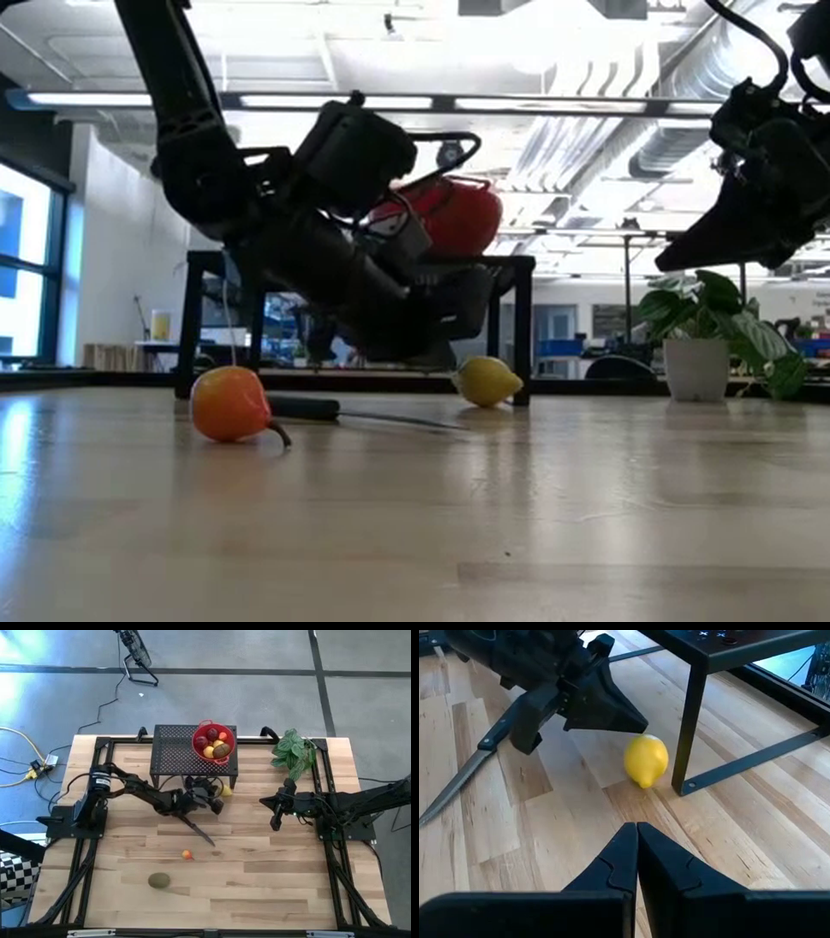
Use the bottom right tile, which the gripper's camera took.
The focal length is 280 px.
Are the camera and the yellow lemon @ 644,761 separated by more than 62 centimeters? No
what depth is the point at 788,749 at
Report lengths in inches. 12.3 inches
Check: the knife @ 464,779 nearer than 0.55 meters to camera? Yes
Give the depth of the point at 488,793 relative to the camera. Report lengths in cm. 27.6 centimeters
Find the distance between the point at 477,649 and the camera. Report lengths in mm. 246 millimeters
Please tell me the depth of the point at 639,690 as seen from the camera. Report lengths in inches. 16.2 inches
